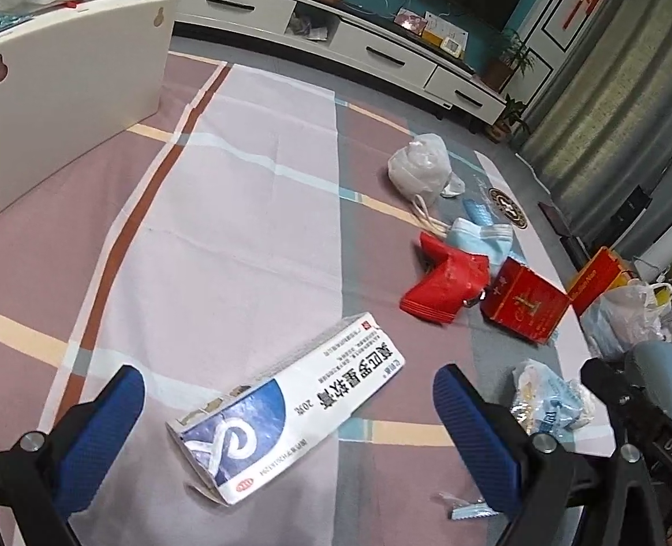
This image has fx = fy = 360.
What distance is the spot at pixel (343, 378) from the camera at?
18.2 centimeters
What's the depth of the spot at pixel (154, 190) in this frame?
22.3 centimeters
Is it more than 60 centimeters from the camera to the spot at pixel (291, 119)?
no
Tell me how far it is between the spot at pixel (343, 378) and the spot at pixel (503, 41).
252.6 centimeters
